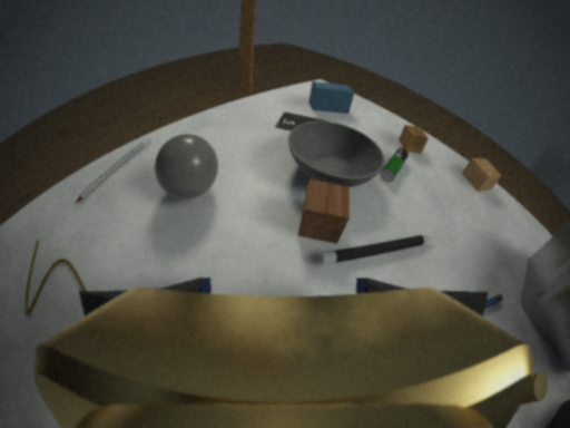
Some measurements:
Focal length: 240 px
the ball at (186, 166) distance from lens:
0.18 m
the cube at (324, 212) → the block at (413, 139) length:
0.22 m
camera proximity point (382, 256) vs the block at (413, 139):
Point (382, 256)
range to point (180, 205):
0.21 m
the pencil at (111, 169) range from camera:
0.23 m
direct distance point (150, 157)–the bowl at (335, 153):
0.22 m
